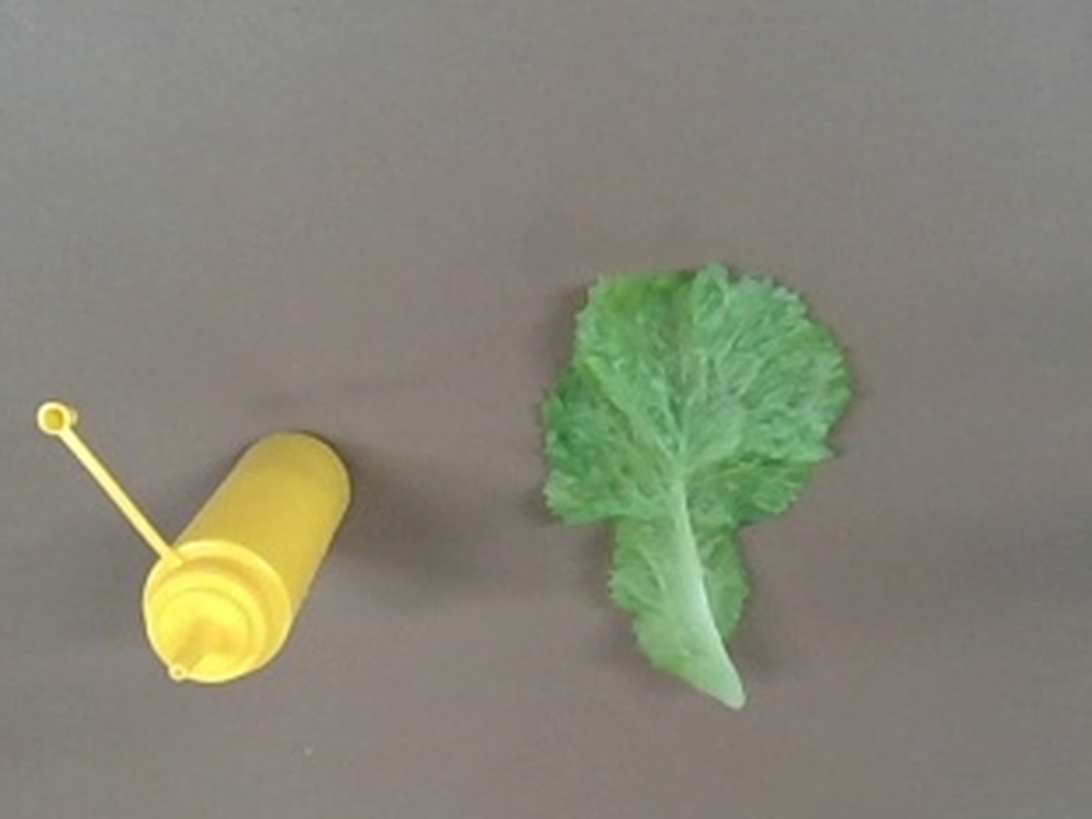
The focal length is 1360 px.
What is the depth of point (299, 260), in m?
0.530
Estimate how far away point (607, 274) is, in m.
0.527
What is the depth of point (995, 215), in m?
0.511
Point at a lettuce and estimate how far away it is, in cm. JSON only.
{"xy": [687, 446], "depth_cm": 52.3}
